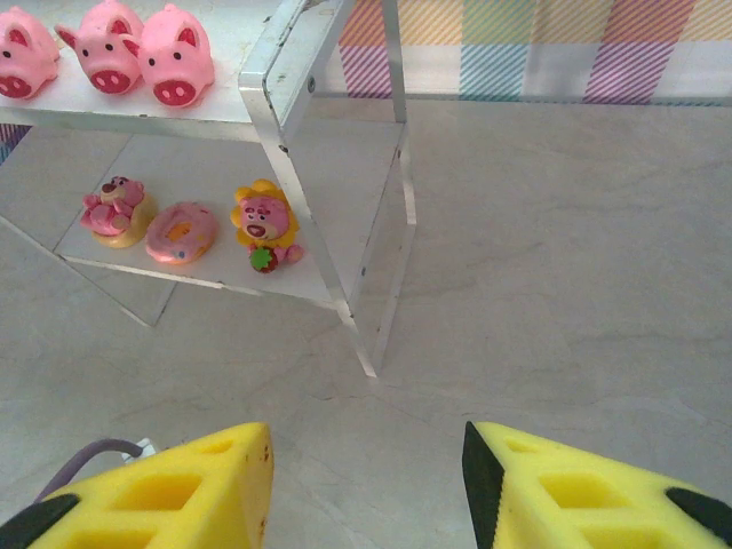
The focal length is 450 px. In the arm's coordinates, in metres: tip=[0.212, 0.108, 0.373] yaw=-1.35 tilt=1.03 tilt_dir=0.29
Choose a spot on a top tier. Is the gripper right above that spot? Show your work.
Top tier: at (247, 29)
Where the gripper would land: (416, 535)
Offset right in the picture ≈ -0.064 m
Offset up in the picture ≈ 0.214 m
Picture right, in the arm's axes = (cos(yaw), sin(yaw)) = (cos(-1.35), sin(-1.35)) = (0.219, -0.976)
Picture up, in the arm's axes = (-sin(yaw), cos(yaw)) = (0.976, 0.219)
Move = offset right × picture right + offset up × picture up = -0.064 × (0.219, -0.976) + 0.214 × (0.976, 0.219) = (0.195, 0.109) m
New position = tip + move = (0.212, 0.108) + (0.195, 0.109) = (0.407, 0.217) m
Distance to move = √(0.195² + 0.109²) = 0.223 m
Lined up (within 0.02 m)? 0.223 ≥ 0.02, so no
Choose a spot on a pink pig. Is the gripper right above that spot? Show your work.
Pink pig: at (110, 68)
Where the gripper would land: (416, 535)
Offset right in the picture ≈ -0.119 m
Offset up in the picture ≈ 0.171 m
Picture right, in the arm's axes = (cos(yaw), sin(yaw)) = (cos(-1.35), sin(-1.35)) = (0.219, -0.976)
Picture up, in the arm's axes = (-sin(yaw), cos(yaw)) = (0.976, 0.219)
Move = offset right × picture right + offset up × picture up = -0.119 × (0.219, -0.976) + 0.171 × (0.976, 0.219) = (0.141, 0.154) m
New position = tip + move = (0.212, 0.108) + (0.141, 0.154) = (0.353, 0.262) m
Distance to move = √(0.141² + 0.154²) = 0.209 m
Lined up (within 0.02 m)? 0.209 ≥ 0.02, so no
